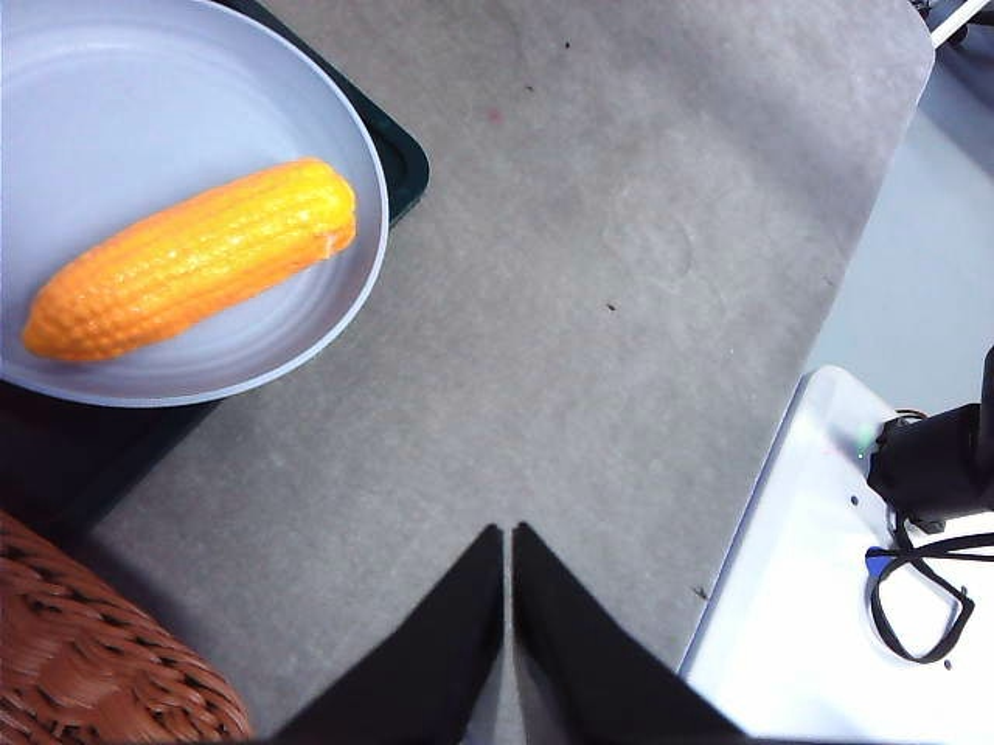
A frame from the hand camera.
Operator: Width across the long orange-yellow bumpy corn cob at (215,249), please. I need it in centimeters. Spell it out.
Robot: five centimetres
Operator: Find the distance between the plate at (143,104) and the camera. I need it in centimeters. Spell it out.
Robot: thirty-three centimetres
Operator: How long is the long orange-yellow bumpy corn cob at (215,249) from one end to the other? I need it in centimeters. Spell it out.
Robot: fifteen centimetres
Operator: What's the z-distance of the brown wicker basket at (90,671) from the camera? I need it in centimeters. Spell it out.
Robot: twenty-two centimetres
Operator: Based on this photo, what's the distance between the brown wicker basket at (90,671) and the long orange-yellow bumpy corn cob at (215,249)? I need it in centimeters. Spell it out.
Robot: sixteen centimetres
